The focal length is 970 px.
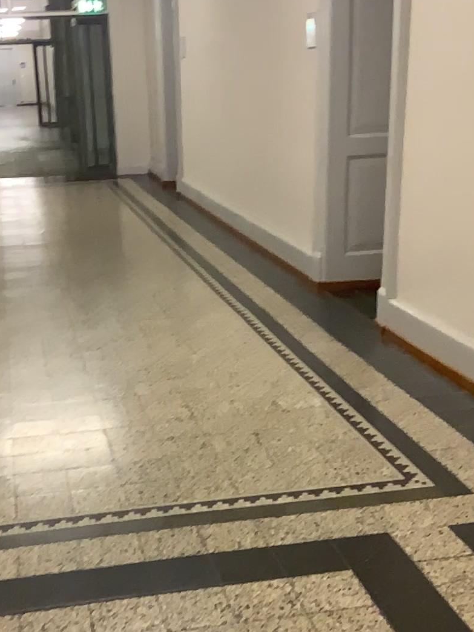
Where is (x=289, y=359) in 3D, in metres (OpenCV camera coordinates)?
(0.27, 0.22, 4.94)

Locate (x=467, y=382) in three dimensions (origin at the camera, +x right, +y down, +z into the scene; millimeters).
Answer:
(1065, 310, 4563)

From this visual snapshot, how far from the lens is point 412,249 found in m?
4.99

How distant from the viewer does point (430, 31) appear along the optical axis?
15.4 feet

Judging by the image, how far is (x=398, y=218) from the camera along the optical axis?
16.5 feet

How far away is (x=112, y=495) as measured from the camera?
3450mm

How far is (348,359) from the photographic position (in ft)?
16.2

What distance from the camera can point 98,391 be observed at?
178 inches

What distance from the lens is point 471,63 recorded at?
4.46m

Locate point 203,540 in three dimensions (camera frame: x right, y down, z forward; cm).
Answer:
(-11, 73, 311)

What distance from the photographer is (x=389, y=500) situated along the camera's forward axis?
3.39 m

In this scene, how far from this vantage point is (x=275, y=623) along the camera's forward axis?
264cm
